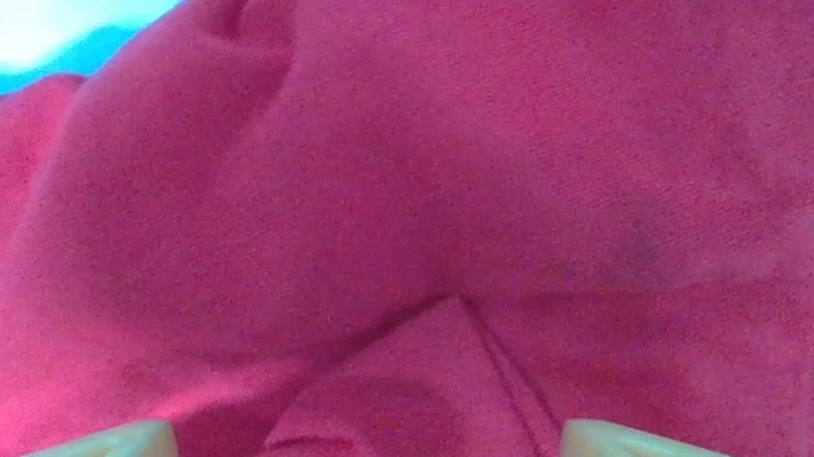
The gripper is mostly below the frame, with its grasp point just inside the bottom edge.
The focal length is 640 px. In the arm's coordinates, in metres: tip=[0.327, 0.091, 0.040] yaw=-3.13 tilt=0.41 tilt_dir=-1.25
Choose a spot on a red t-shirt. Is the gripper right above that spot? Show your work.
Red t-shirt: at (494, 142)
Spot straight below the gripper: (377, 426)
Gap right in the picture ≈ 0.020 m
Gap up in the picture ≈ 0.046 m
Picture right, in the arm's axes = (cos(yaw), sin(yaw)) = (cos(-3.13), sin(-3.13)) = (-1.000, -0.012)
Picture up, in the arm's axes = (-sin(yaw), cos(yaw)) = (0.012, -1.000)
Move = gap right × picture right + gap up × picture up = 0.020 × (-1.000, -0.012) + 0.046 × (0.012, -1.000) = (-0.019, -0.046) m
Goal = tip + move = (0.327, 0.091) + (-0.019, -0.046) = (0.308, 0.045) m
Length of the move = √((-0.019)² + (-0.046)²) = 0.050 m
Lined up (within 0.02 m)? 0.050 ≥ 0.02, so no
